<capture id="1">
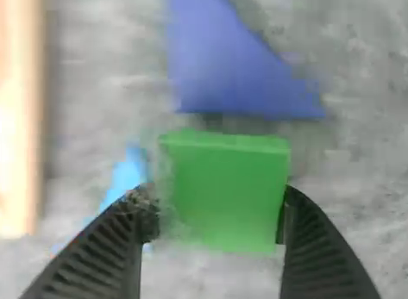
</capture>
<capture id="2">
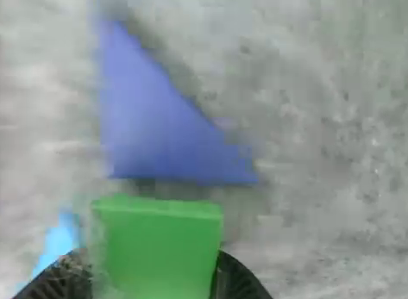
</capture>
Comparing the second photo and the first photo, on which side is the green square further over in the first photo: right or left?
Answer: right
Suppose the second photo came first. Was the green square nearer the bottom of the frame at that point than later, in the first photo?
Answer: yes
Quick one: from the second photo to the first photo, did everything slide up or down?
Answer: up
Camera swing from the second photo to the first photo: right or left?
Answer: left
